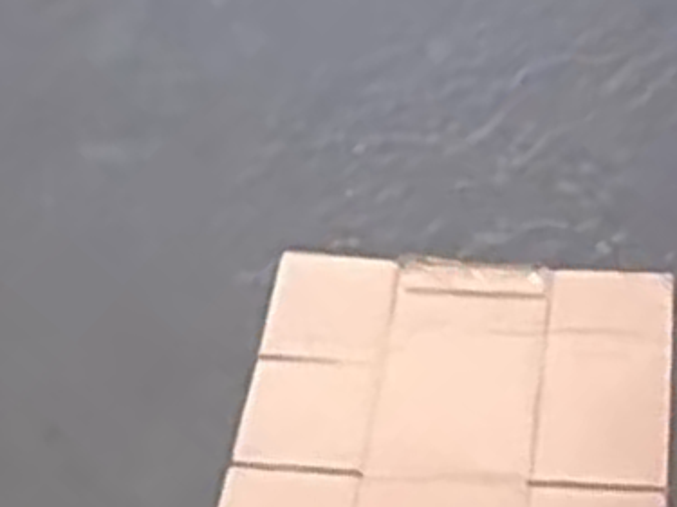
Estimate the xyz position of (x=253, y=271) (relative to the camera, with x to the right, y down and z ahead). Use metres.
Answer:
(-0.108, 0.023, 1.745)

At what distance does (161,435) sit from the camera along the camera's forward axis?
1.622 m

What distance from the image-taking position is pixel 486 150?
5.973ft

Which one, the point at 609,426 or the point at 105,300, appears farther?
the point at 105,300

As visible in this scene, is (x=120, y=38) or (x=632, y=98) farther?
(x=120, y=38)

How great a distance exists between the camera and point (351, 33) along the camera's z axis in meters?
2.051

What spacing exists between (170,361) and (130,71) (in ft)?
1.857

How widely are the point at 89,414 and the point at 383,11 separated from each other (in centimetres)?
78.4

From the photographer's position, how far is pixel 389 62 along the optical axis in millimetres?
2023

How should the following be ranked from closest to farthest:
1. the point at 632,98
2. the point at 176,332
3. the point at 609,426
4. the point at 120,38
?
the point at 609,426
the point at 176,332
the point at 632,98
the point at 120,38

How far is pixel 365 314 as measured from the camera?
65.44 inches

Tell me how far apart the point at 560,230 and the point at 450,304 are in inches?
7.64

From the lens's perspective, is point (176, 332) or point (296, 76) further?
point (296, 76)

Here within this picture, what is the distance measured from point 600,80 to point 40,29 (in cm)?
89.5

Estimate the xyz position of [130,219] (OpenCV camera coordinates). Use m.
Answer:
(-0.277, -0.047, 1.838)

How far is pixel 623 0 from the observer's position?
6.540ft

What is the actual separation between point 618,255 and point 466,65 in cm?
45.4

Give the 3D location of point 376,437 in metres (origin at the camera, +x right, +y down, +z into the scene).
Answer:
(0.045, 0.217, 1.551)

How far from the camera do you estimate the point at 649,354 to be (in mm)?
1548

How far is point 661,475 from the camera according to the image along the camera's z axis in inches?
57.58

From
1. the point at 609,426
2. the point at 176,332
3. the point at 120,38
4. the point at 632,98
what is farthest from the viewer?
the point at 120,38

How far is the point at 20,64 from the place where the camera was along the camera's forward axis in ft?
7.017

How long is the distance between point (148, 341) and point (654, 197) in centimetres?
68.9
